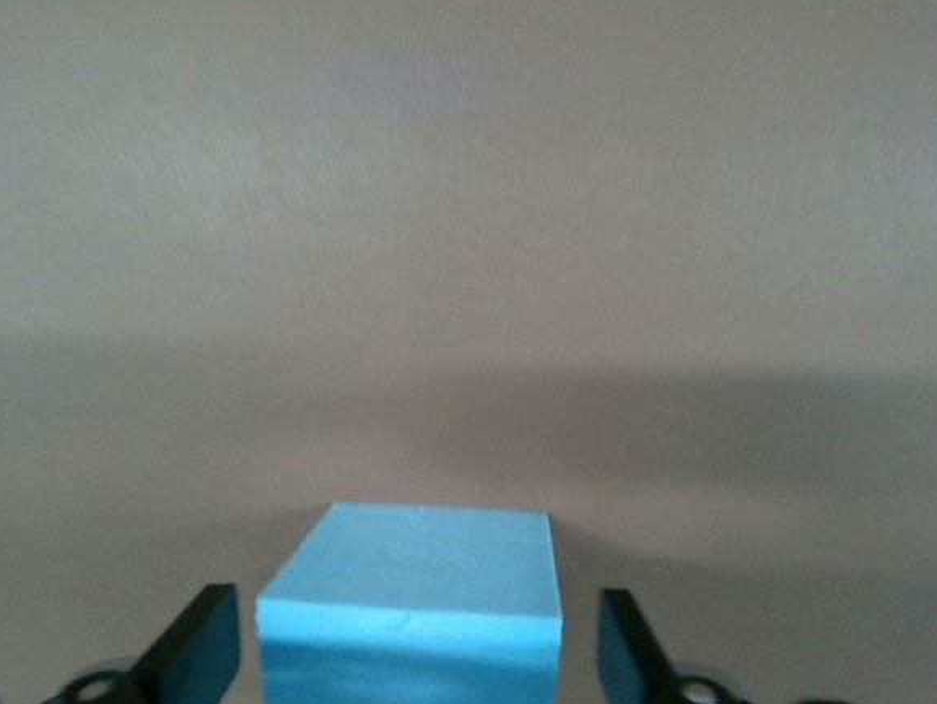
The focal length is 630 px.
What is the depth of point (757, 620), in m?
0.18
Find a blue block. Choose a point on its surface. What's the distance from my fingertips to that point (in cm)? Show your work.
Where the fingertips would meet: at (424, 604), depth: about 16.4 cm
Blue block: at (412, 633), depth: about 12.2 cm
Forward = object depth - fingertip depth = 12.2 - 16.4 = -4.2 cm
Right of the fingertips: about 0.0 cm
Down from the fingertips: about -0.9 cm
Total distance = sqrt(forward^2 + right^2 + down^2) = sqrt((-4.2)^2 + 0.0^2 + (-0.9)^2) = 4.3 cm
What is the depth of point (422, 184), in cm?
16.7
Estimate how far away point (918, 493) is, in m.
0.17
